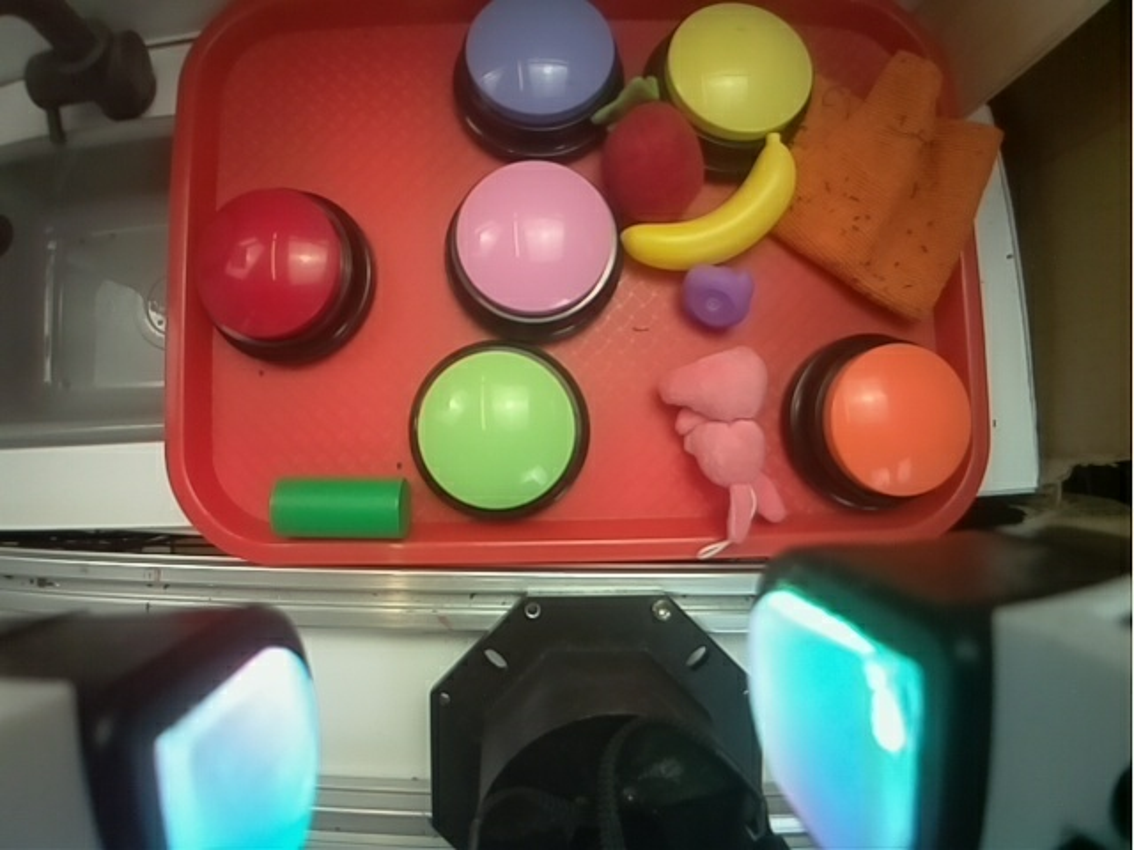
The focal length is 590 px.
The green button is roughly 0.081 m across.
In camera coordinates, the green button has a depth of 0.259 m.
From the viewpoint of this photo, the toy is 0.262 m away.
